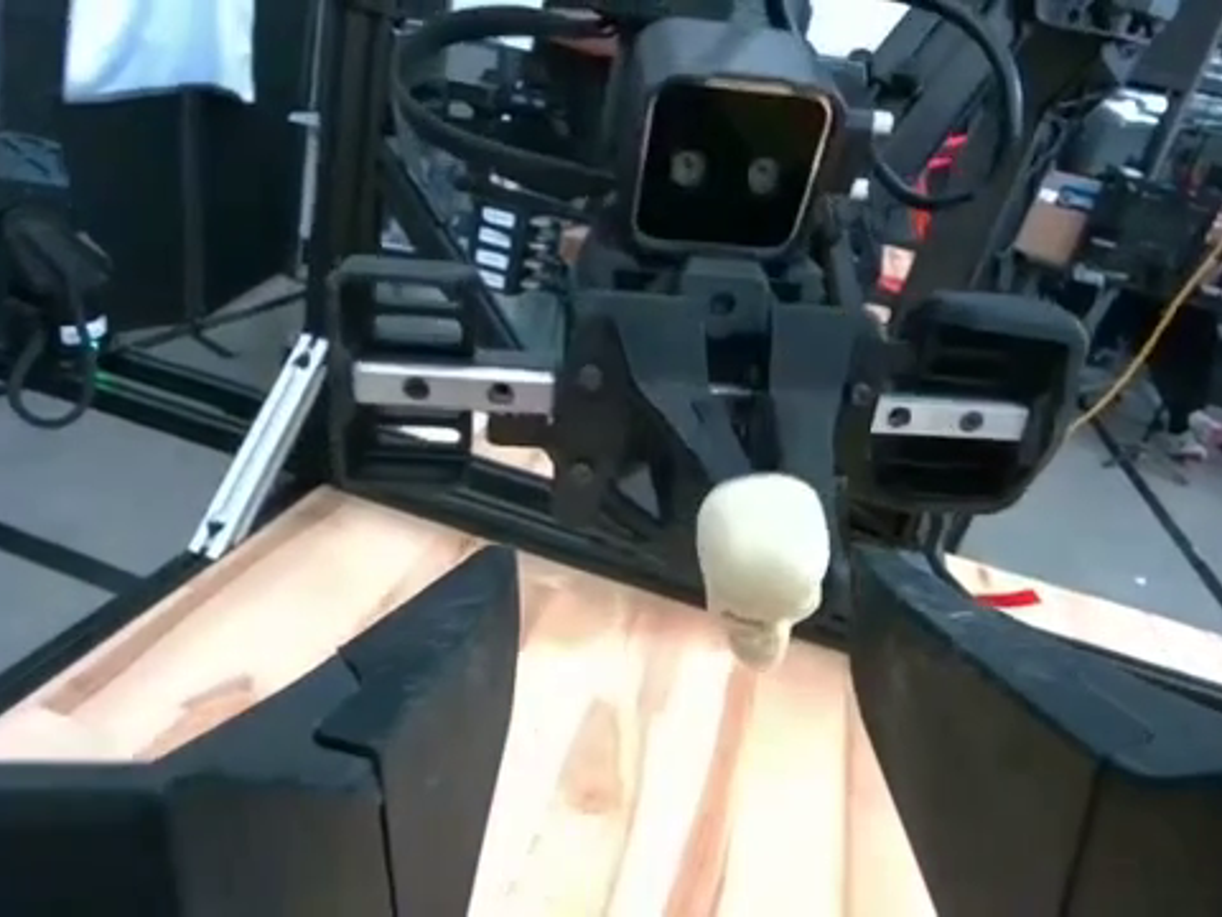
Measured along its longest side, the skull near (759, 546) is about 35 millimeters.
For the skull near (759, 546), the width is 21 millimeters.
The camera is separated from the skull near (759, 546) by 132 millimeters.
